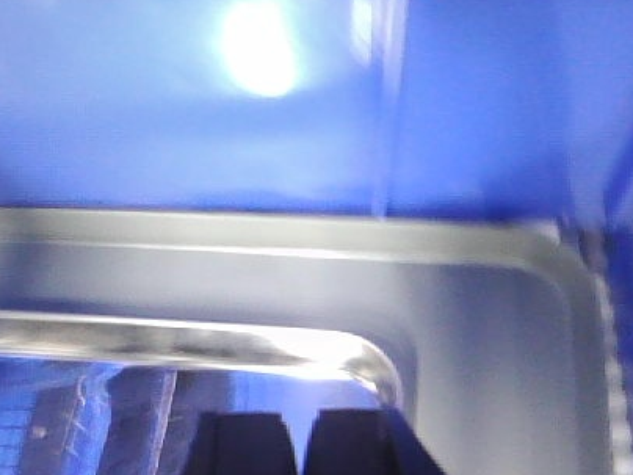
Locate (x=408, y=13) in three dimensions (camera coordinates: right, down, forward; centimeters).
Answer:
(2.7, -6.6, 23.2)

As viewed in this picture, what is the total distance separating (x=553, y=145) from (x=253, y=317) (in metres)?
0.137

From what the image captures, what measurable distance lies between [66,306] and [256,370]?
0.304 feet

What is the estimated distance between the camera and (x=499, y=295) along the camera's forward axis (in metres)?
0.318

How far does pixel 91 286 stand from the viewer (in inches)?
13.51

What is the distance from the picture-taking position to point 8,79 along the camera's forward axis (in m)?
0.275

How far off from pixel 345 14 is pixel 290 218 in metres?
0.115

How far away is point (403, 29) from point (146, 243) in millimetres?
164

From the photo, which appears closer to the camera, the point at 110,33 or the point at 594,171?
the point at 110,33

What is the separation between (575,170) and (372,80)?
89mm

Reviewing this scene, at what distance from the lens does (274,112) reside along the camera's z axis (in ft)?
0.917

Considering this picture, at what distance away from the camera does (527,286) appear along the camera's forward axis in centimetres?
31.9

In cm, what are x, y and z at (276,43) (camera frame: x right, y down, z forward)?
(-1.3, -6.1, 24.6)

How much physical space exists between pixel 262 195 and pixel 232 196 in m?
0.014

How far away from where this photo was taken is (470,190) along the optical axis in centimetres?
31.0

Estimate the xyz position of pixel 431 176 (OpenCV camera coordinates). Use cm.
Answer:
(4.5, -2.4, 30.4)

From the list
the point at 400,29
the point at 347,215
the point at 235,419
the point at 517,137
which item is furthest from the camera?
the point at 347,215

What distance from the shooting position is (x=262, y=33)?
24.3 cm

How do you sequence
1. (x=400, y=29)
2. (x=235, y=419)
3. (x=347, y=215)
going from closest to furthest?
(x=235, y=419), (x=400, y=29), (x=347, y=215)

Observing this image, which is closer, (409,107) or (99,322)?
(409,107)

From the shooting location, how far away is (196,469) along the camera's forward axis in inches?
3.86

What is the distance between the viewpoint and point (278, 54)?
0.823 ft
